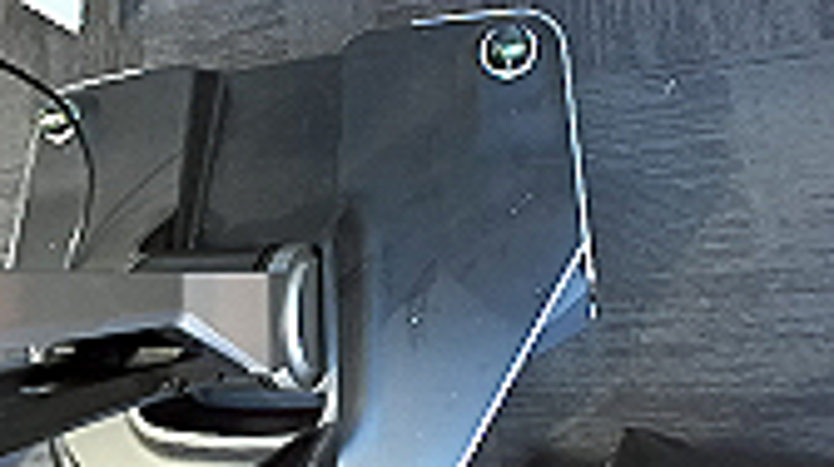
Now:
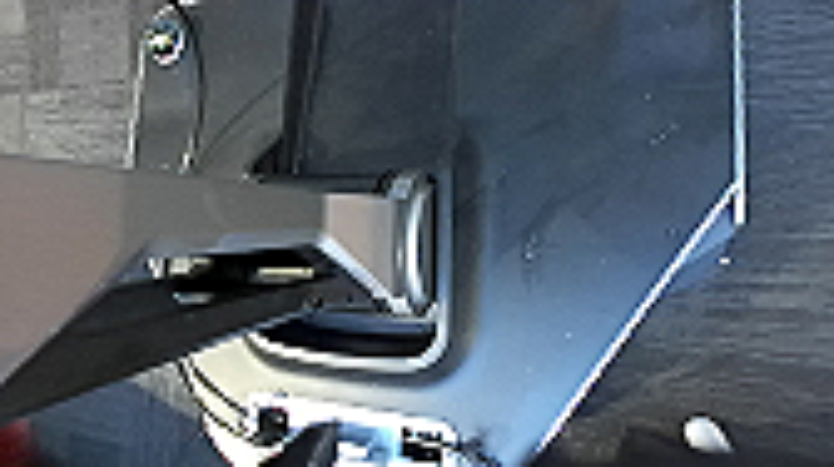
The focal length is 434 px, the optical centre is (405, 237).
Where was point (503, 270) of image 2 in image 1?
[390, 335]
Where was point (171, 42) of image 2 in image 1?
[65, 121]
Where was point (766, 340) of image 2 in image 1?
[659, 374]
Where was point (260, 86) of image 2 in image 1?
[157, 162]
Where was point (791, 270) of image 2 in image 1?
[668, 307]
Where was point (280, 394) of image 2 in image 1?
out of view
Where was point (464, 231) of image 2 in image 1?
[352, 299]
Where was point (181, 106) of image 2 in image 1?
[73, 183]
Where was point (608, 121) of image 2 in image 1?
[475, 192]
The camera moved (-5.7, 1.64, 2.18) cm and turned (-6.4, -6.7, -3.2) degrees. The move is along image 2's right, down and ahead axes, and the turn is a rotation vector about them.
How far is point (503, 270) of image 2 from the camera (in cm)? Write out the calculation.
In image 1: (390, 335)
Lens distortion: small
With the camera's turn undone = (390, 335) rotated by (6.4, 6.7, 3.2) degrees = (437, 286)
Parallax in x = 437 - 503 = -66 px
Pixels from centre = 437 - 405 = 32 px
Depth = (focal length * move right - pixels from centre * move ahead) / parallax = (434 * (-5.7) - 32 * 2.18) / (-66) = (-2473.8 - 69.76) / (-66) = -2543.56 / (-66) = 38.5 cm
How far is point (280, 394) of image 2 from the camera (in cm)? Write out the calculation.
In image 1: out of view, so can't triangulate
Depth ~ 44.8 cm
